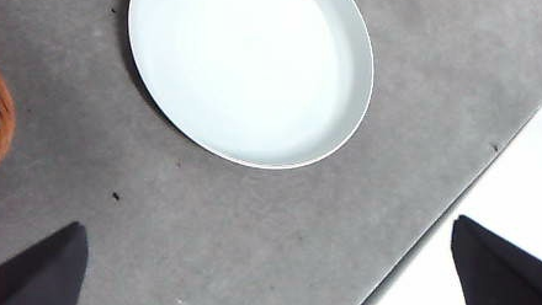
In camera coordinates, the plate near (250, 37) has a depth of 40.9 cm.
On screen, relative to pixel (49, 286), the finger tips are higher.
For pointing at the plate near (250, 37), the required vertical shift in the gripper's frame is down.
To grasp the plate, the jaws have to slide left.
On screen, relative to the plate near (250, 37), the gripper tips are lower.
